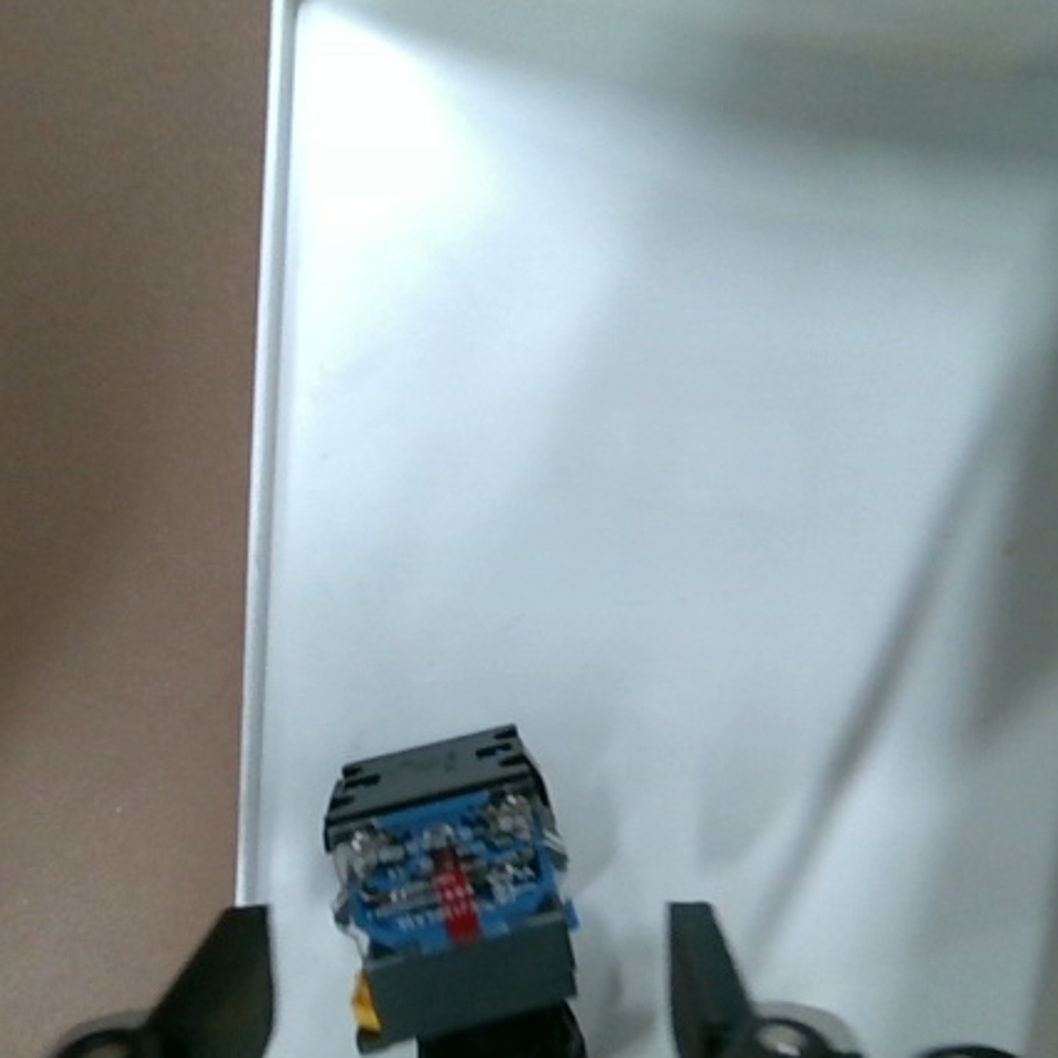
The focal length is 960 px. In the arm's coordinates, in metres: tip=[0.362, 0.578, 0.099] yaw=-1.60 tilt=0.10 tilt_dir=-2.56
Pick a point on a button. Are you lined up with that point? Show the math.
Button: pixel (459, 935)
Where the gripper would land: (468, 940)
Offset right in the picture: about -0.001 m
Offset up in the picture: about 0.008 m
Picture right, in the arm's axes = (cos(yaw), sin(yaw)) = (cos(-1.60), sin(-1.60)) = (-0.029, -1.000)
Picture up, in the arm's axes = (-sin(yaw), cos(yaw)) = (1.000, -0.029)
Move = offset right * picture right + offset up * picture up = -0.001 * (-0.029, -1.000) + 0.008 * (1.000, -0.029) = (0.008, 0.001) m
Goal = tip + move = (0.362, 0.578) + (0.008, 0.001) = (0.370, 0.579) m
Distance to move = sqrt(0.008^2 + 0.001^2) = 0.008 m
Lined up (within 0.02 m)? 0.008 < 0.02, so yes
